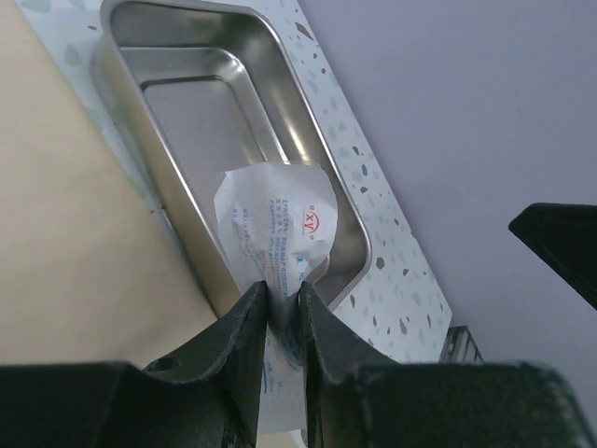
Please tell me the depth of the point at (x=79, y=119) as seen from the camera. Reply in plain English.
The distance from the camera to the point at (x=79, y=119) is 21.1 centimetres.
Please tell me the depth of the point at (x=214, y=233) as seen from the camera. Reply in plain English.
The distance from the camera to the point at (x=214, y=233) is 21.0 centimetres.
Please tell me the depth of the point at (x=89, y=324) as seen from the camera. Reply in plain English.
The distance from the camera to the point at (x=89, y=324) is 18.8 centimetres.
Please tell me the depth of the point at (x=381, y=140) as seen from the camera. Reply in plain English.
The distance from the camera to the point at (x=381, y=140) is 48.0 centimetres.
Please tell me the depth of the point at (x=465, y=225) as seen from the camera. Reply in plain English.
The distance from the camera to the point at (x=465, y=225) is 47.9 centimetres.
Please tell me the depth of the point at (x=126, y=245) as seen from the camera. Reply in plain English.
The distance from the camera to the point at (x=126, y=245) is 21.3 centimetres.
